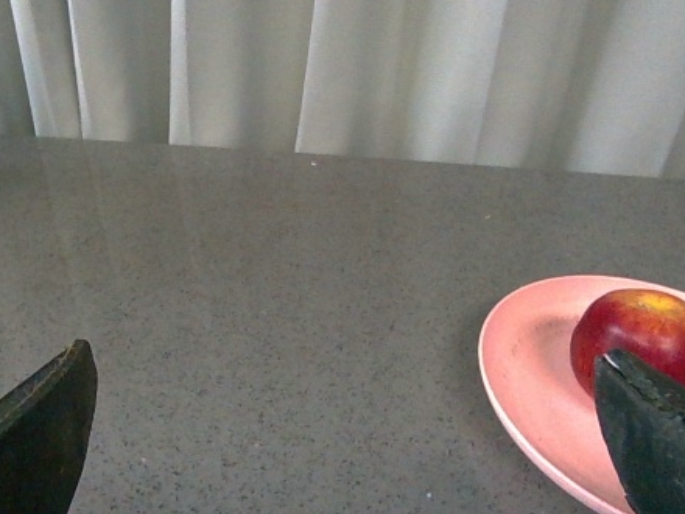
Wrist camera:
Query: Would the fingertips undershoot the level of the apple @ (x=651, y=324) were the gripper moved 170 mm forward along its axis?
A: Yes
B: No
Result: A
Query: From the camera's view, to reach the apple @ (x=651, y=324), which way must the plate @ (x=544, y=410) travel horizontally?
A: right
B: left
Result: A
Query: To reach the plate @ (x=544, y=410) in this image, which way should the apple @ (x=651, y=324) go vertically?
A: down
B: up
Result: A
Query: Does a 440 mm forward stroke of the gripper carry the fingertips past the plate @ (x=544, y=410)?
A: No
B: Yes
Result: B
